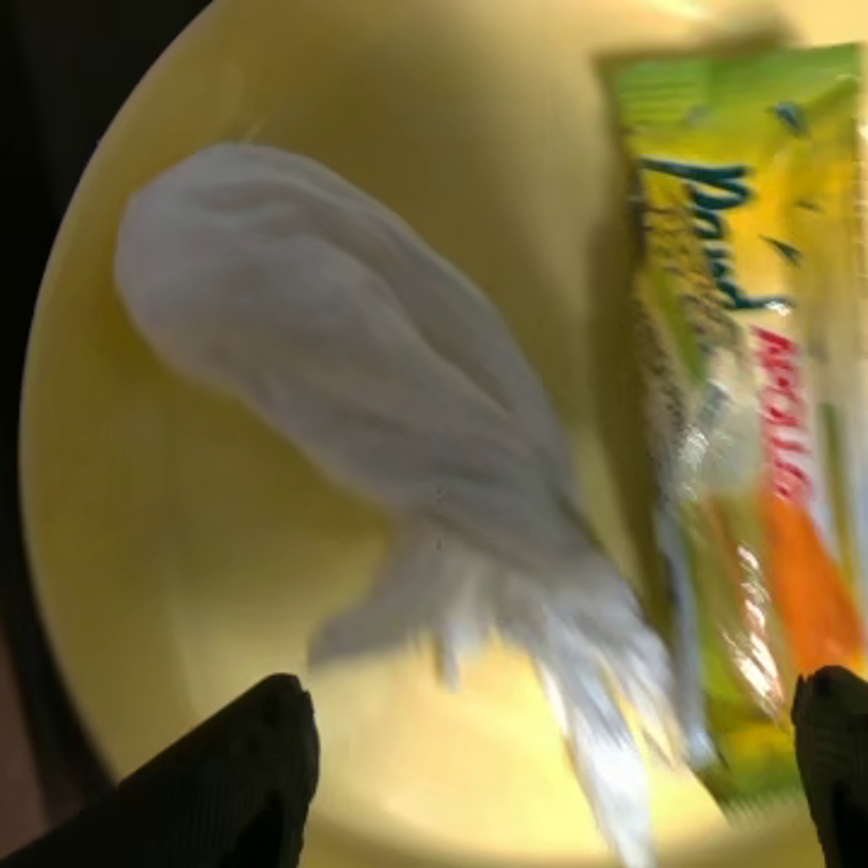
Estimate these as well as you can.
- Along the hand's own axes, what displacement gets it to the yellow plate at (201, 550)?
- left 52 mm, then up 4 mm, then forward 29 mm
